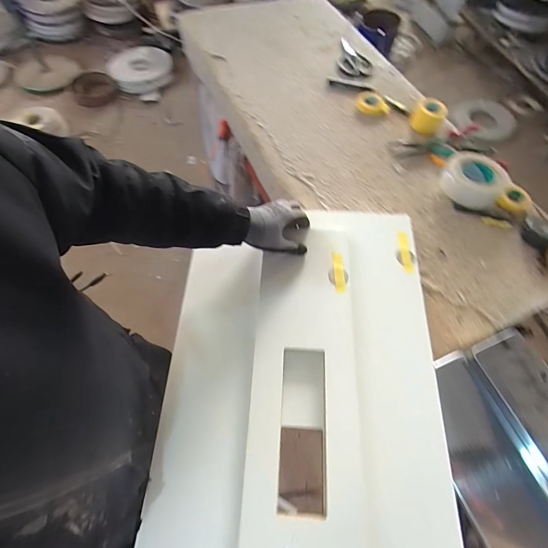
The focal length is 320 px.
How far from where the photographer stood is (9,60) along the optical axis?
2.044 metres

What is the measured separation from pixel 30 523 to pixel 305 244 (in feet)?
1.570

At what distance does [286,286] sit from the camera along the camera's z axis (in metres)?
0.557

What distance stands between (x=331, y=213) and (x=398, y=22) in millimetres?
1877

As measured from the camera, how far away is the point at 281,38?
37.49 inches

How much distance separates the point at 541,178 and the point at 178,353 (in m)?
2.505

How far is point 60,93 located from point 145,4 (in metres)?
0.844

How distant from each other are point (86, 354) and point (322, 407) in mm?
337

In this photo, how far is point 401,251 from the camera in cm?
60.0

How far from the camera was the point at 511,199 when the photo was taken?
684mm

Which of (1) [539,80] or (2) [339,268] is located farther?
(1) [539,80]

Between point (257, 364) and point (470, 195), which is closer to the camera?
point (257, 364)

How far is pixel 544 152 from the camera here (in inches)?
79.07

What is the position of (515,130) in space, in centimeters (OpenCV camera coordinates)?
(161.7, -95.7, 212.1)

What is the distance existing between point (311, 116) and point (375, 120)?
165mm

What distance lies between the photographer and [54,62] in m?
1.967

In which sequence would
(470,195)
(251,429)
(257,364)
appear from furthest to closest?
(470,195), (257,364), (251,429)

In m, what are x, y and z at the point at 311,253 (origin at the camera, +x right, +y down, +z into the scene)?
(0.068, -0.037, 0.572)

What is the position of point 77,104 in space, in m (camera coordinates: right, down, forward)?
(-1.265, -1.087, 2.041)

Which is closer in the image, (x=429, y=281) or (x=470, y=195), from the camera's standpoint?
(x=429, y=281)

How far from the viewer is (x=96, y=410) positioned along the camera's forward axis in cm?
29.1

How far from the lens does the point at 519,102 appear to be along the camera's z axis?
207.6 centimetres

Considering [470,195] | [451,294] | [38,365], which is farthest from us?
[470,195]
